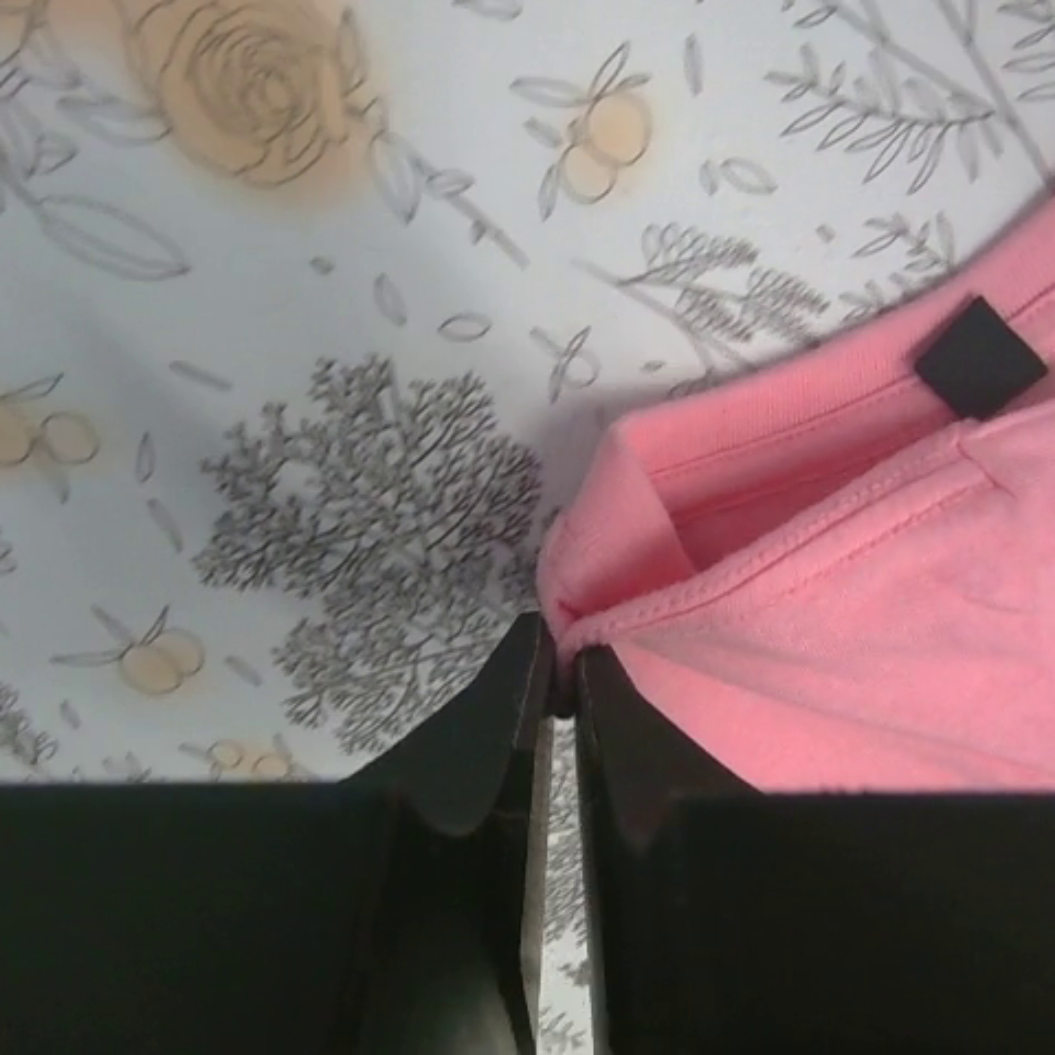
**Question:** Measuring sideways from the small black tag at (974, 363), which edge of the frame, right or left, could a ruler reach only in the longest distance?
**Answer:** Left

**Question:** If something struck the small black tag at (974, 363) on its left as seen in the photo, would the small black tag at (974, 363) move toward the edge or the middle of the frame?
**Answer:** The edge

